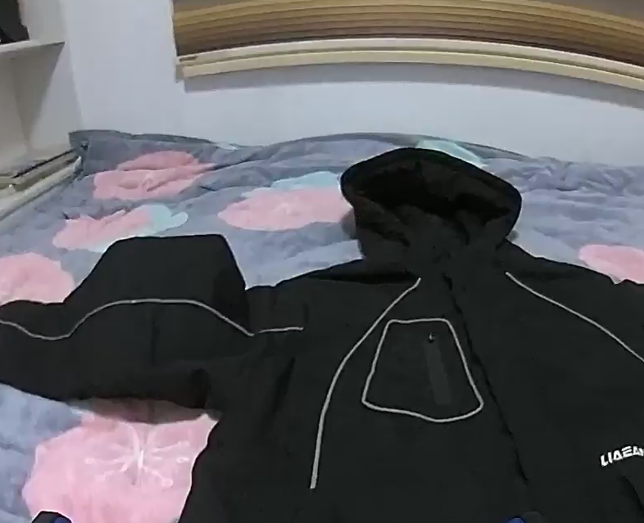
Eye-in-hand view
From the viewpoint of this photo, point [142, 395] is 429 mm away.
From the lens, point [55, 426] is about 424 mm away.
Point [623, 283] has a depth from the camera of 617 mm.
The picture puts point [224, 178] at a depth of 1121 mm.
The real-world distance between point [180, 275] and point [623, 283] is approximately 573 mm.
